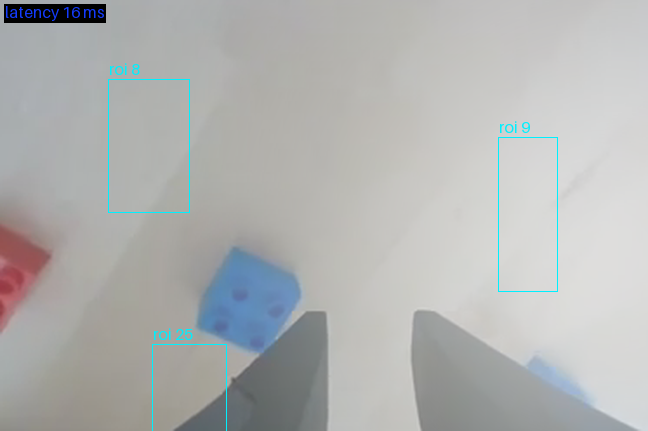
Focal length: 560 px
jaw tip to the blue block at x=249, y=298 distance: 120 millimetres
